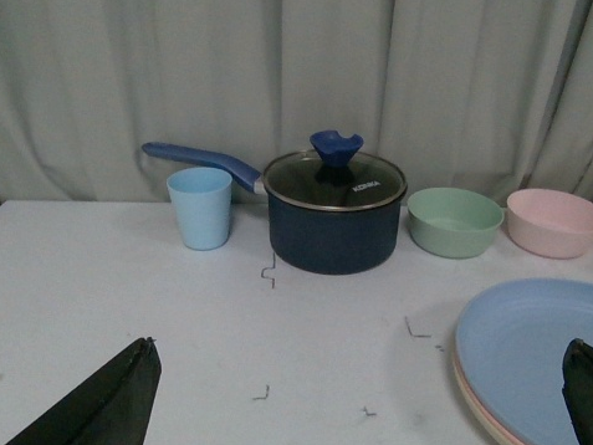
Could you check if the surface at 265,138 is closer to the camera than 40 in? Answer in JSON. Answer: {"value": true}
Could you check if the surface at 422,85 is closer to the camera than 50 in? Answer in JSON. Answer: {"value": true}
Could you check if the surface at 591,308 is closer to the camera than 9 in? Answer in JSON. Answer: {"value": false}
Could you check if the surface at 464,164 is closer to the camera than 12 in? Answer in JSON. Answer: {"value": false}
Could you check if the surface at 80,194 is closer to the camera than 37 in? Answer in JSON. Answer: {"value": true}
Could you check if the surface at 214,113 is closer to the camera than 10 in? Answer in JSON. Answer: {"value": false}
